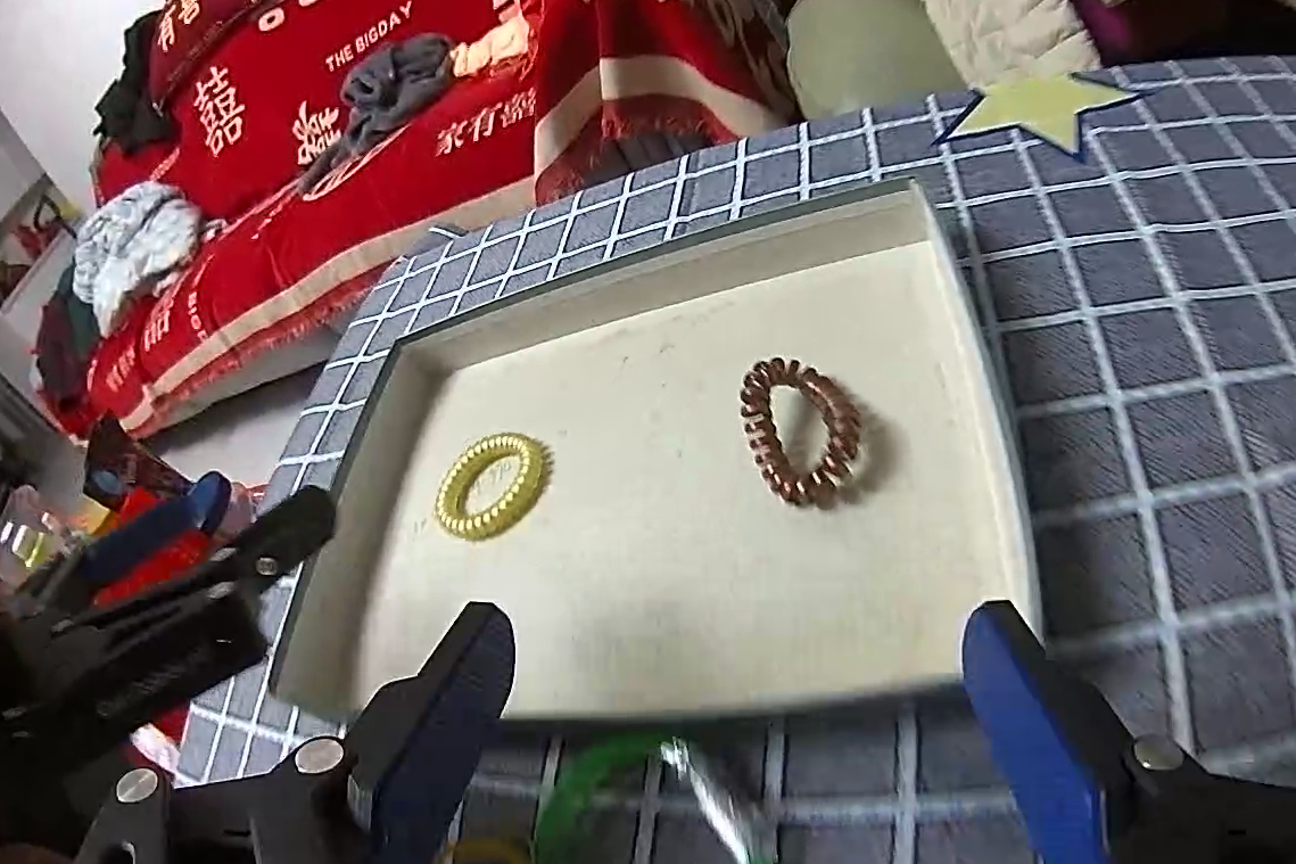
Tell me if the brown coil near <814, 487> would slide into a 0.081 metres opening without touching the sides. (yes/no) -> Yes
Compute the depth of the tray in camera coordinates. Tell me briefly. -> Approximately 0.241 metres.
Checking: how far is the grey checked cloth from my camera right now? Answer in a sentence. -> I'd say 0.213 metres.
